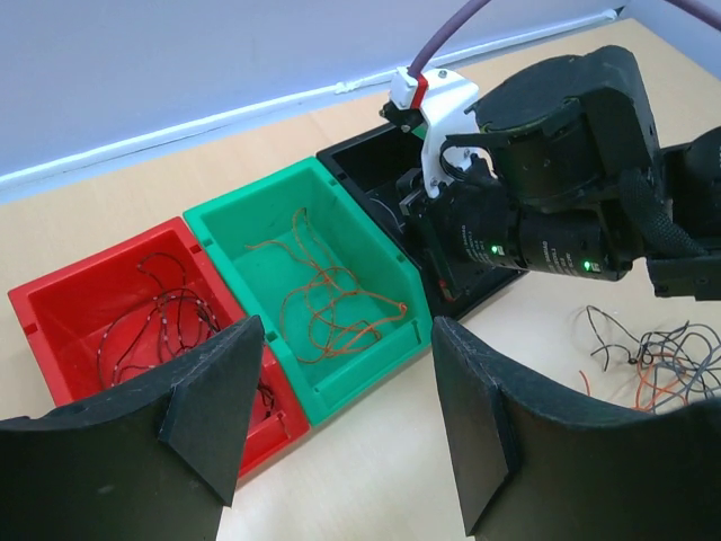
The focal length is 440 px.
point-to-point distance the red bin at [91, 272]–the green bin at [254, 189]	0.132 m.
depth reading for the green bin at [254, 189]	0.352 m.
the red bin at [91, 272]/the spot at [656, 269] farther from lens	The red bin at [91, 272].
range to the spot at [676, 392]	0.386 m.
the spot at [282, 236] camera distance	0.414 m.
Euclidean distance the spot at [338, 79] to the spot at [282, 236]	0.253 m.
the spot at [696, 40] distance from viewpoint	0.678 m.
